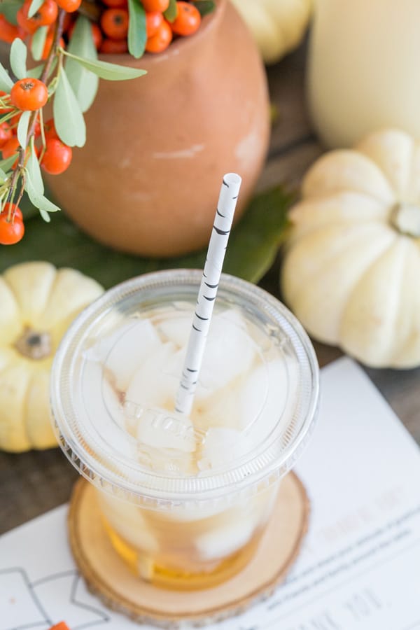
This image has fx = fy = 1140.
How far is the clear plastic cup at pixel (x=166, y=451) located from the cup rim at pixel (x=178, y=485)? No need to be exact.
16 mm
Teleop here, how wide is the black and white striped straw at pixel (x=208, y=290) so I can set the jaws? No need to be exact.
5 mm
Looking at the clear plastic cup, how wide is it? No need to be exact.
98 mm
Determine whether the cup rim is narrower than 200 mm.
yes
